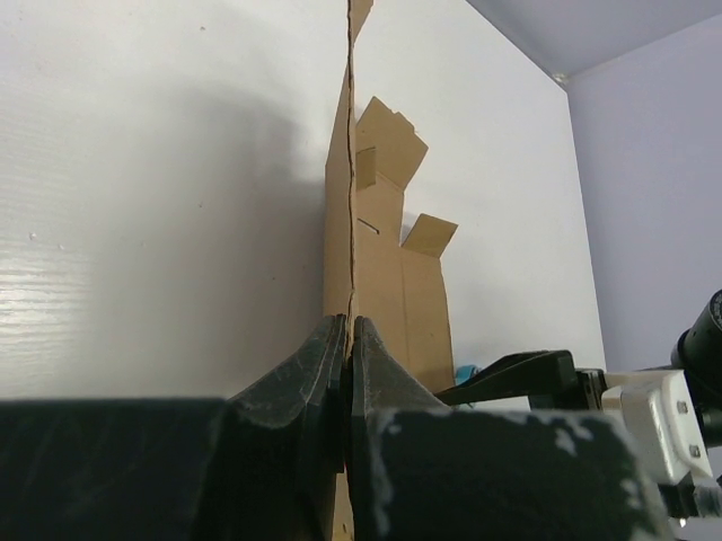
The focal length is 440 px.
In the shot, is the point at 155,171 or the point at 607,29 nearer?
the point at 155,171

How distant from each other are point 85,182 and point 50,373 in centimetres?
10.1

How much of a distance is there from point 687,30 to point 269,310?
895mm

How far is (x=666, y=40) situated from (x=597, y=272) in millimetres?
431

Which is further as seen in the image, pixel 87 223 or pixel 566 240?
pixel 566 240

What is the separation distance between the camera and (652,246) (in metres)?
0.777

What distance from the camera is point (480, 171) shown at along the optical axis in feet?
1.806

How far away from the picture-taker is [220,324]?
278mm

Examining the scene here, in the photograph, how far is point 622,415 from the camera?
213 millimetres

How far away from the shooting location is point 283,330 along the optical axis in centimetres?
31.1

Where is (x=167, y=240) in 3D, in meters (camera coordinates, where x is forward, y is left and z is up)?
(0.263, 0.119, 0.021)

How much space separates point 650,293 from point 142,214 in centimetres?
82.4

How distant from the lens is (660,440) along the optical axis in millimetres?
199

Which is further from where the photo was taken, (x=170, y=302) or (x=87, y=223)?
(x=170, y=302)

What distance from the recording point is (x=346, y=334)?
128 mm

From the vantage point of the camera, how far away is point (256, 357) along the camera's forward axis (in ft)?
0.962

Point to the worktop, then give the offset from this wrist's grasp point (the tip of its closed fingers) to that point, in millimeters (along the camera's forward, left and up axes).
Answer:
(135, 168), offset (107, 130, 78)

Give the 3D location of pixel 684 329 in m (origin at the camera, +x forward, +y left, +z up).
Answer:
(0.736, -0.536, -0.092)
